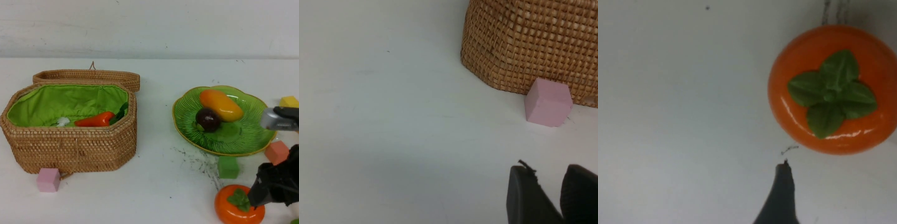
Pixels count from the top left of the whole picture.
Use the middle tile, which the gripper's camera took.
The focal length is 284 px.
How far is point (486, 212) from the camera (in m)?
0.222
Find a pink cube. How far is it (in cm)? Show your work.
Pixel: (548, 102)
Endpoints: (525, 97), (570, 108)
Apparent span = sqrt((570 - 525)^2 + (108 - 97)^2) = 46 px
Real span: about 5.1 cm
Distance from the camera = focal length * real span / apparent span = 284 * 5.1 / 46 = 31.5 cm
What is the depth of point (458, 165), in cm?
25.0
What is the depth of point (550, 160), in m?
0.273
